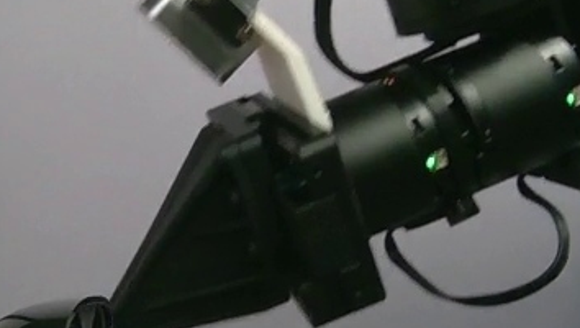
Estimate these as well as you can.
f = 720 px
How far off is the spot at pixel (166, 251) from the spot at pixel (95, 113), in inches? They're about 24.3 in apart.
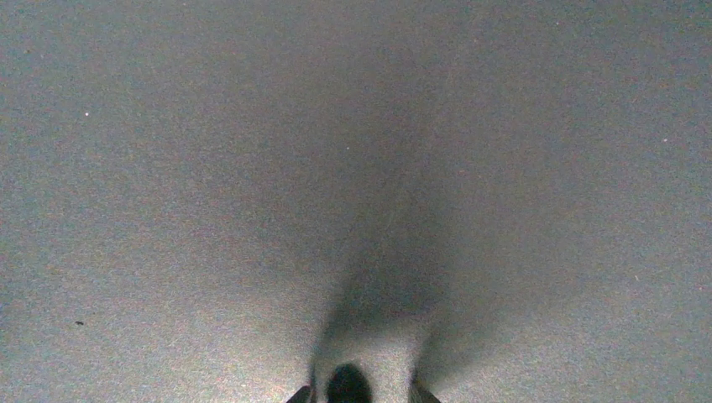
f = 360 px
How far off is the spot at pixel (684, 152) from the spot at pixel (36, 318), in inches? They're about 7.8 in apart.
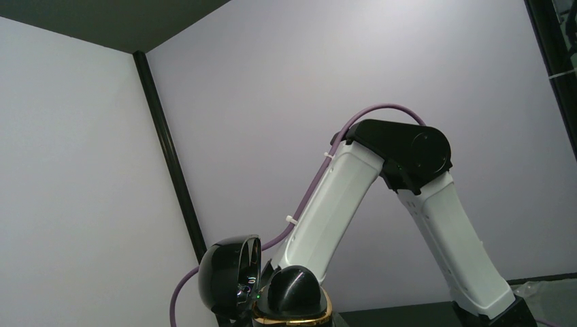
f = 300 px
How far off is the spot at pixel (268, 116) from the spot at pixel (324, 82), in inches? They're about 7.3 in apart.
